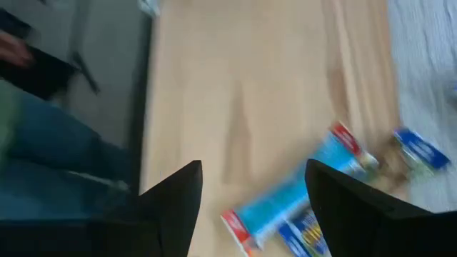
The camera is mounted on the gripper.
Query: how far is the blue granola bar at pixel 289,203 away from the gripper tips
No need to be exact. If it isn't there, say "absent".
Result: The blue granola bar at pixel 289,203 lies roughly 104 mm from the fingertips.
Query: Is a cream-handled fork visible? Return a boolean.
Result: False
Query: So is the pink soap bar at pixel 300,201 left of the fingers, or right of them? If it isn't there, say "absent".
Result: absent
